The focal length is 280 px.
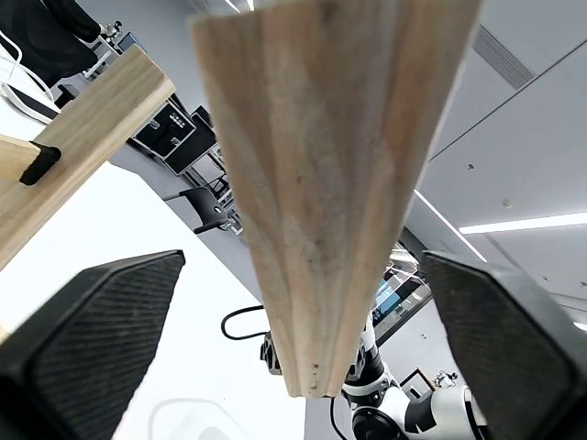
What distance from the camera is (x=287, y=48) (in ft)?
0.13

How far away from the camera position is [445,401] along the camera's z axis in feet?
1.07

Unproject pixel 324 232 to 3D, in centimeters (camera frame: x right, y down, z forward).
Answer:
(0.6, -0.2, 6.2)

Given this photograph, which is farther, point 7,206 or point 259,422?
point 259,422

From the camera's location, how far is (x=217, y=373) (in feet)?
1.33

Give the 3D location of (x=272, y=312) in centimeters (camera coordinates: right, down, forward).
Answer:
(-0.9, 2.5, 9.7)

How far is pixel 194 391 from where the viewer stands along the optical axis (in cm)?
34.4

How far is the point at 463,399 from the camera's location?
31.4cm

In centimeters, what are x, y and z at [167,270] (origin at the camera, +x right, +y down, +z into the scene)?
(-3.8, 0.9, 8.1)

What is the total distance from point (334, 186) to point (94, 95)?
223 millimetres

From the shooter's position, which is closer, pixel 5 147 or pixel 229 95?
pixel 229 95

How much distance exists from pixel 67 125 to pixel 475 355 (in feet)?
0.84

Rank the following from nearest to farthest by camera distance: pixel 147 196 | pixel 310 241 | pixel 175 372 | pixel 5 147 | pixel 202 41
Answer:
1. pixel 202 41
2. pixel 310 241
3. pixel 5 147
4. pixel 175 372
5. pixel 147 196

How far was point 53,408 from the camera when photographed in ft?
0.15

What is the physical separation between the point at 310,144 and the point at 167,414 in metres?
0.34

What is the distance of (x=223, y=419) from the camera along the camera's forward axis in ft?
1.14

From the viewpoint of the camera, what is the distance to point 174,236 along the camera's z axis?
0.65 meters

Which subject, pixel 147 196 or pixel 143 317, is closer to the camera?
pixel 143 317

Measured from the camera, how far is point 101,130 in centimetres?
19.1

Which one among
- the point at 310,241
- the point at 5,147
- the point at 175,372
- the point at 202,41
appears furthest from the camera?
the point at 175,372

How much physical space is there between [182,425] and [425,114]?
360mm

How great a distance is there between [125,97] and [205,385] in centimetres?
34.0

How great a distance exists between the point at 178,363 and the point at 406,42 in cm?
40.8
